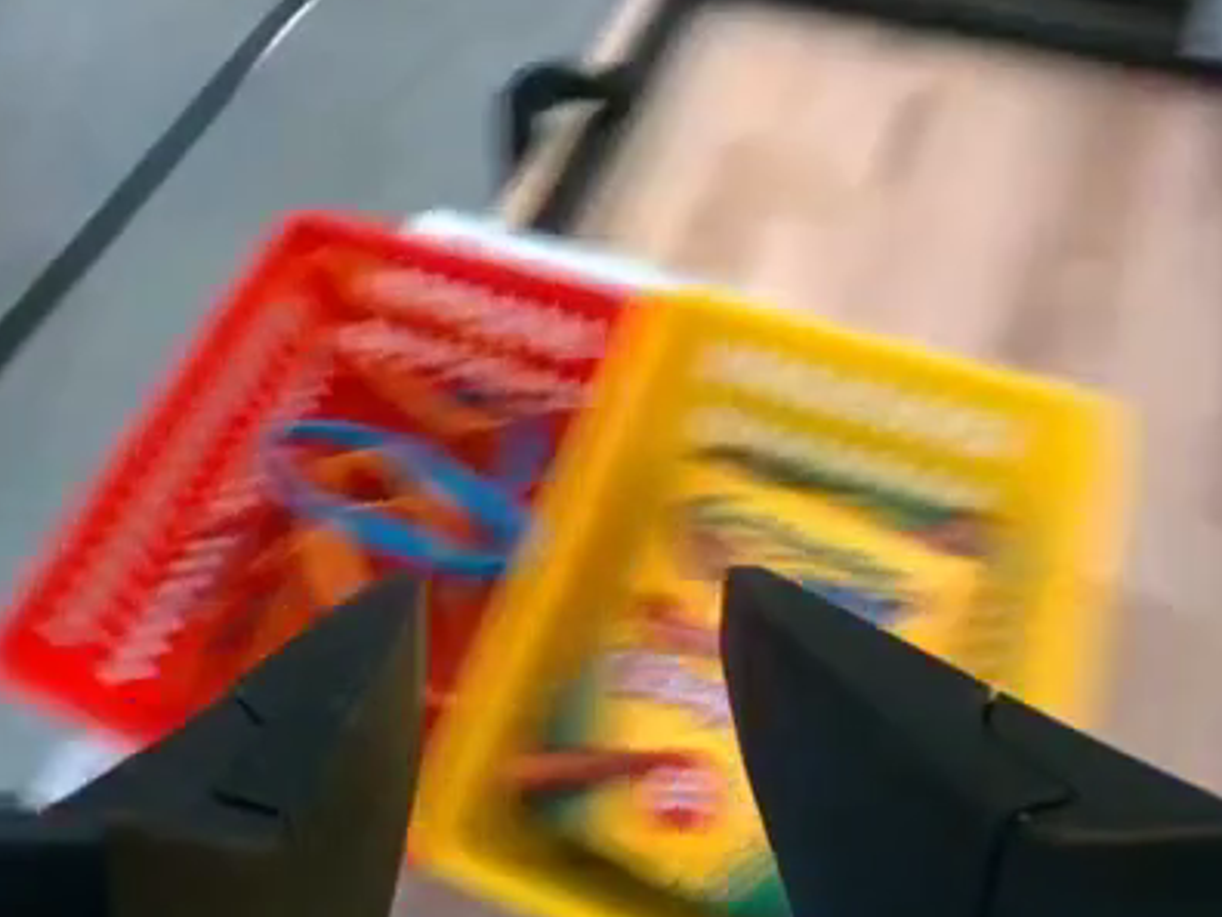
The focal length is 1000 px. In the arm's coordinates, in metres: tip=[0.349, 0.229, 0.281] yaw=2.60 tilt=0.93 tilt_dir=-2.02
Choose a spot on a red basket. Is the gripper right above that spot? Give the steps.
Red basket: pixel (402, 344)
Spot straight below the gripper: (614, 832)
Error right in the picture ≈ -0.054 m
Error up in the picture ≈ 0.142 m
Picture right, in the arm's axes = (cos(yaw), sin(yaw)) = (cos(2.60), sin(2.60)) = (-0.857, 0.516)
Picture up, in the arm's axes = (-sin(yaw), cos(yaw)) = (-0.516, -0.857)
Move = error right × picture right + error up × picture up = -0.054 × (-0.857, 0.516) + 0.142 × (-0.516, -0.857) = (-0.027, -0.150) m
Target = tip + move = (0.349, 0.229) + (-0.027, -0.150) = (0.322, 0.079) m
Length of the move = √((-0.027)² + (-0.150)²) = 0.152 m
Lined up (within 0.02 m)? 0.152 ≥ 0.02, so no
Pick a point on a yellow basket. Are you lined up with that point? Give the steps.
Yellow basket: pixel (958, 433)
Spot straight below the gripper: (614, 832)
Error right in the picture ≈ 0.091 m
Error up in the picture ≈ 0.089 m
Picture right, in the arm's axes = (cos(yaw), sin(yaw)) = (cos(2.60), sin(2.60)) = (-0.857, 0.516)
Picture up, in the arm's axes = (-sin(yaw), cos(yaw)) = (-0.516, -0.857)
Move = error right × picture right + error up × picture up = 0.091 × (-0.857, 0.516) + 0.089 × (-0.516, -0.857) = (-0.124, -0.029) m
Target = tip + move = (0.349, 0.229) + (-0.124, -0.029) = (0.225, 0.200) m
Length of the move = √((-0.124)² + (-0.029)²) = 0.127 m
Lined up (within 0.02 m)? 0.127 ≥ 0.02, so no
